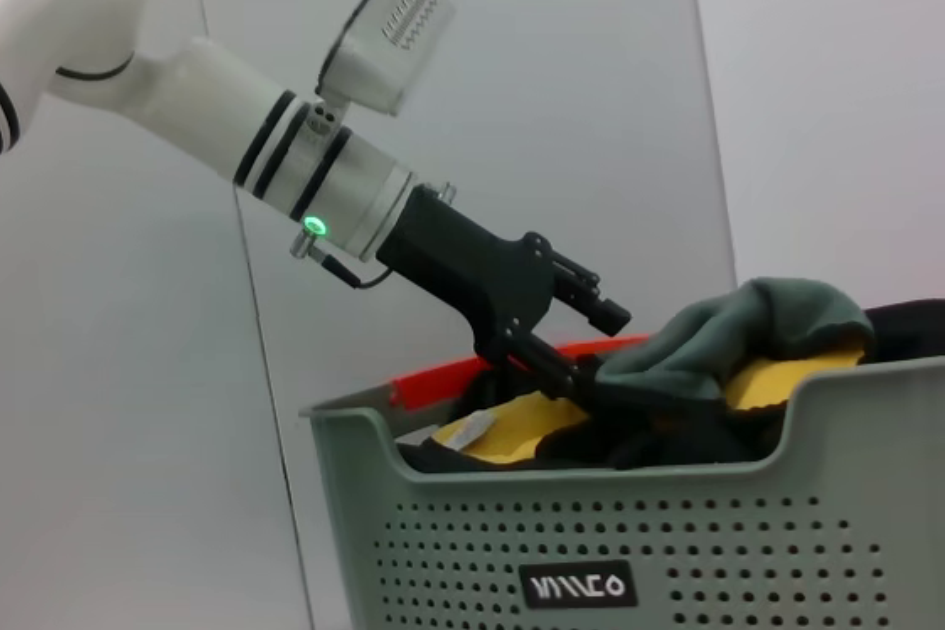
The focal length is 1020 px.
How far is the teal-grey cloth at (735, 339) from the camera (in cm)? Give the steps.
True size ≈ 12.7 cm
Endpoints: (597, 381), (855, 304)
Size in pixels = √((855 − 597)² + (381 − 304)²) = 269 px
Distance from the camera = focal length × true size / size in pixels = 1020 × 12.7 / 269 = 48.2 cm
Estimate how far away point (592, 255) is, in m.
0.795
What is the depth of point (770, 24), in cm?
73.2
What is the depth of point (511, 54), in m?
0.766
